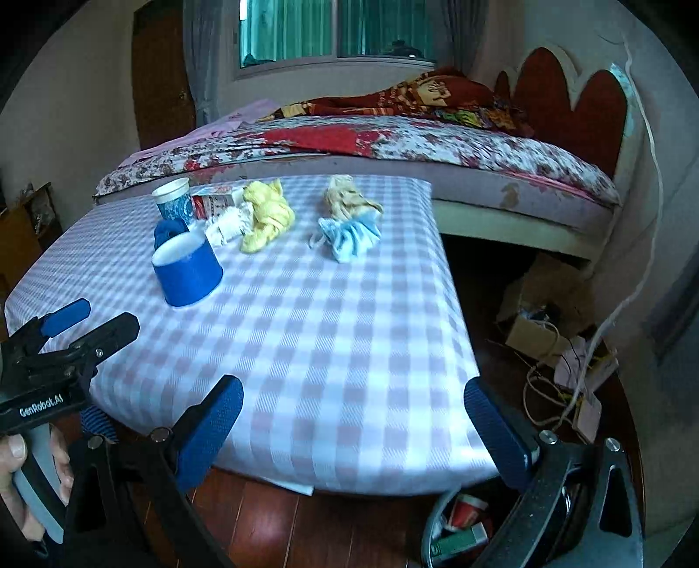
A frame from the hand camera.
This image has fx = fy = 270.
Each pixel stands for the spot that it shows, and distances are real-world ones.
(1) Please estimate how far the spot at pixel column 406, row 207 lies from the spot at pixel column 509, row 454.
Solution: Approx. 15.0 inches.
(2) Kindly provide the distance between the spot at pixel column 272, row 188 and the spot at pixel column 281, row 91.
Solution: Approx. 75.2 inches.
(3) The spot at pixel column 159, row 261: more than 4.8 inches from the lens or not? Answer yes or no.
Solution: Yes.
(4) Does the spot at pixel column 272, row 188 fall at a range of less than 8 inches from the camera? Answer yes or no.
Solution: No.
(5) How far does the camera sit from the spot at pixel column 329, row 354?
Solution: Approx. 7.8 inches.
